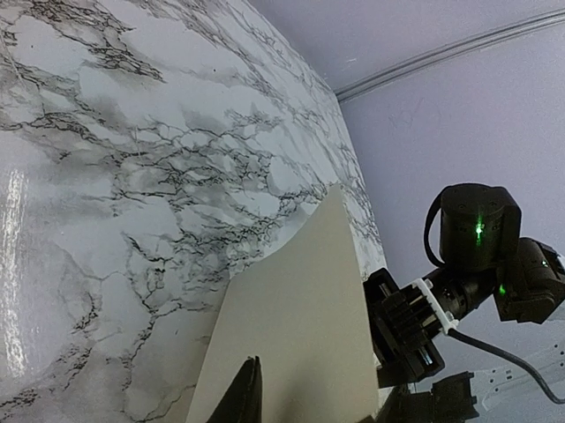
distance from the surface at (x=463, y=38) to the surface at (x=445, y=410)?
[A] 0.869 meters
[B] 1.761 meters
[C] 0.429 meters
[D] 3.569 meters

A

Compare the depth of the surface at (x=463, y=38) and the surface at (x=445, y=410). Which is farther?
[A] the surface at (x=463, y=38)
[B] the surface at (x=445, y=410)

A

Find the depth of the surface at (x=154, y=196).
[A] 0.173 meters
[B] 0.107 meters

A

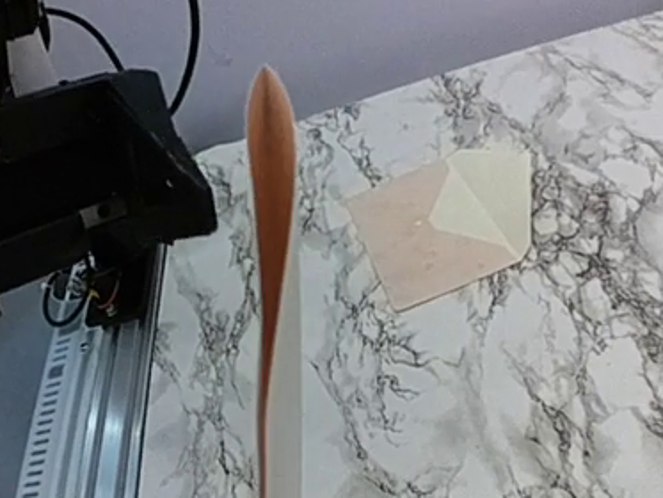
distance from the surface at (x=379, y=280) to the surface at (x=511, y=208)?
[A] 0.132 meters
[B] 0.027 meters
[C] 0.078 meters
[D] 0.046 meters

A

Find the depth of the surface at (x=379, y=280).
[A] 2.119 meters
[B] 0.519 meters
[C] 1.326 meters
[D] 0.830 meters

B

